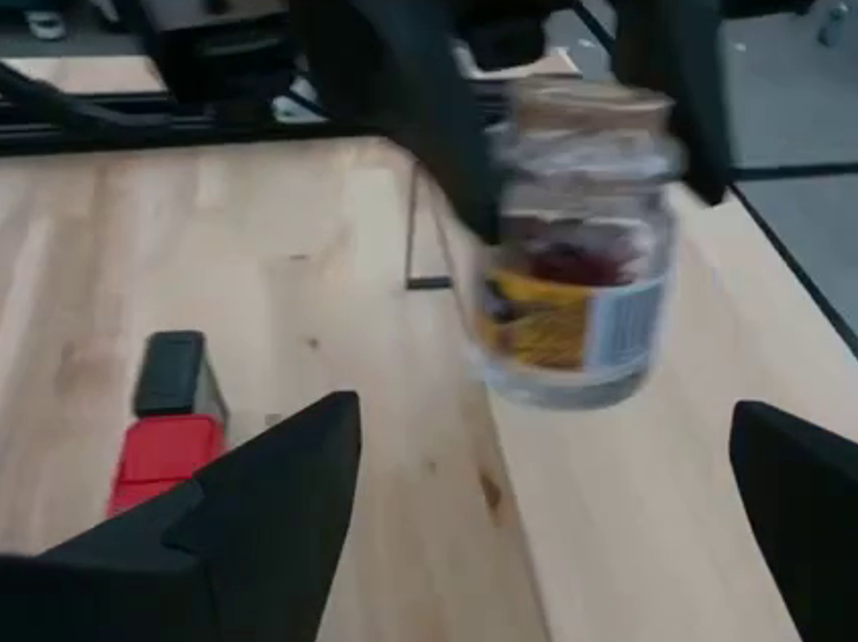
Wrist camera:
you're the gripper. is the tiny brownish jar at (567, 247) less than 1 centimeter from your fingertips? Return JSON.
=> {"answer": false}
